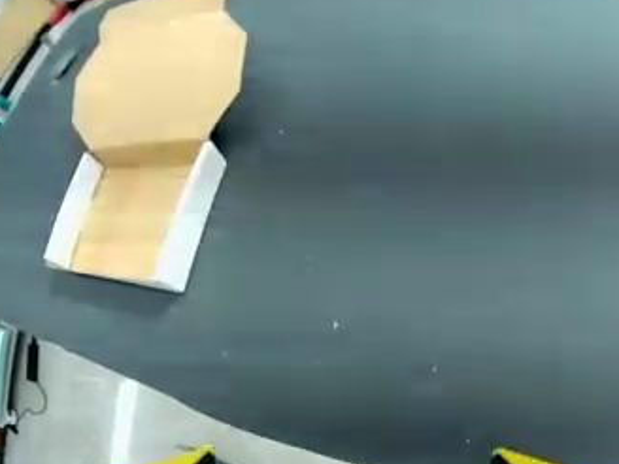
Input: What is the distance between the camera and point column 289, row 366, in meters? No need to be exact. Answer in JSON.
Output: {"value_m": 0.31}
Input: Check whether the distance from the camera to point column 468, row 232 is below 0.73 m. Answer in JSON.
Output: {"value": true}
